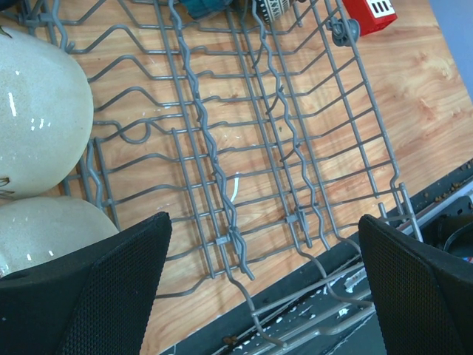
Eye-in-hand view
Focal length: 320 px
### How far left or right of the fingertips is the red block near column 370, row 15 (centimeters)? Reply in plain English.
Relative to the jaws, the side-to-side position of the red block near column 370, row 15 is 15cm right.

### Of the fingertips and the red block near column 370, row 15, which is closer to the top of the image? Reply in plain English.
The red block near column 370, row 15 is nearer the top of the image than the fingertips.

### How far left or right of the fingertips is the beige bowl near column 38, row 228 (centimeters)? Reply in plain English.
Relative to the jaws, the side-to-side position of the beige bowl near column 38, row 228 is 13cm left.

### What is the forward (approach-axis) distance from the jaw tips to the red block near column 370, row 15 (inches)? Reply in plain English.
Measured along the approach axis, the fingertips are short of the red block near column 370, row 15 by 16in.

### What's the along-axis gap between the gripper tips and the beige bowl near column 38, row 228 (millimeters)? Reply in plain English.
Counting only the direction the gripper points, the beige bowl near column 38, row 228 is ahead of the jaw tips by 10mm.

